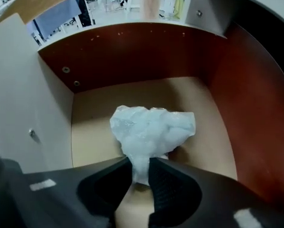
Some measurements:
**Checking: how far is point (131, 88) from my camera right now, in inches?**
5.9 in

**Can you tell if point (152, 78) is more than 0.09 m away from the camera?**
yes

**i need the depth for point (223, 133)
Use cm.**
12.0 cm

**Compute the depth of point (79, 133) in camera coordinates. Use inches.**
5.0 in

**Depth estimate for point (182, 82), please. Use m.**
0.153 m

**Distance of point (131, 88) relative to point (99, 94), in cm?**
5.8 cm

